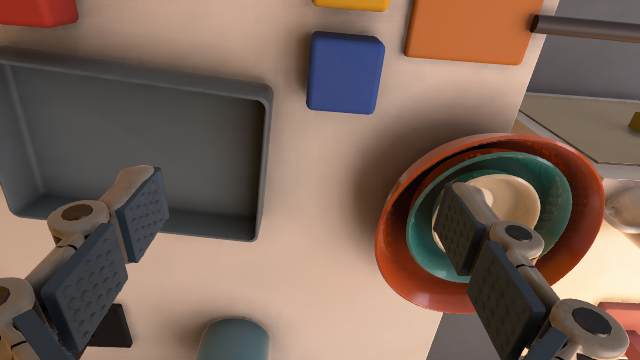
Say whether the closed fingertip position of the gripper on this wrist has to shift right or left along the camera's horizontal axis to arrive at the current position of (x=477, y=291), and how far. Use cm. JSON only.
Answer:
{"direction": "right", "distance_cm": 5.4}

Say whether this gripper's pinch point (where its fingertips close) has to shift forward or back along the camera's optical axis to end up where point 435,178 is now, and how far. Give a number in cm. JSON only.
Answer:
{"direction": "forward", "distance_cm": 12.5}

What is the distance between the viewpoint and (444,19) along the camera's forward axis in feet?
0.81

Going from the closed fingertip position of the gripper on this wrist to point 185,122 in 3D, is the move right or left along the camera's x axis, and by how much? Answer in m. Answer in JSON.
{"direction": "left", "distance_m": 0.103}

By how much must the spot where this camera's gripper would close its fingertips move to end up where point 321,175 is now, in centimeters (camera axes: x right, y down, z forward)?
(0.7, -1.1, 17.8)

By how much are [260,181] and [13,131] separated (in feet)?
0.65

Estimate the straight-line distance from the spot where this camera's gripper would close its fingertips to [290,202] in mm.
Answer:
194

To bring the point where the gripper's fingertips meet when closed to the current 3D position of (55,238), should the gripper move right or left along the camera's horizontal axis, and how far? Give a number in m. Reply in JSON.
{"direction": "left", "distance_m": 0.068}

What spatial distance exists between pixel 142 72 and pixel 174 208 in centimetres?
12.8

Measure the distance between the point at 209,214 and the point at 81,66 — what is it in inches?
5.96

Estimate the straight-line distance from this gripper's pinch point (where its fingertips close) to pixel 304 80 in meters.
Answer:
0.16

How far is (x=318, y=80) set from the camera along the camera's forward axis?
0.789ft

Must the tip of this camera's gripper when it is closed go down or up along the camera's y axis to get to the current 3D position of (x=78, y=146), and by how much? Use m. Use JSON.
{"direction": "up", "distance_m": 0.035}

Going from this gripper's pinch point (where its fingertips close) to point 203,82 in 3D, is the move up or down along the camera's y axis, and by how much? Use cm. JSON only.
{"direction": "up", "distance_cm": 7.6}

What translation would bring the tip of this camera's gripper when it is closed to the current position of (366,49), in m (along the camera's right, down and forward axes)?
(0.036, -0.092, 0.091)

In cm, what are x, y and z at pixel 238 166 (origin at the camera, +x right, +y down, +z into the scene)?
(-7.1, -1.2, 30.7)

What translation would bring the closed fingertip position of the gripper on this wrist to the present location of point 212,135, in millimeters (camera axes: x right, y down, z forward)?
(-83, -44, 153)

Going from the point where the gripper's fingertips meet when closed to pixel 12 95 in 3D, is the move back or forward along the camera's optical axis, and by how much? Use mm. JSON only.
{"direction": "forward", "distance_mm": 131}

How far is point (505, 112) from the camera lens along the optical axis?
291 millimetres

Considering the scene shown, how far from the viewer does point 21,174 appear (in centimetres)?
29.1
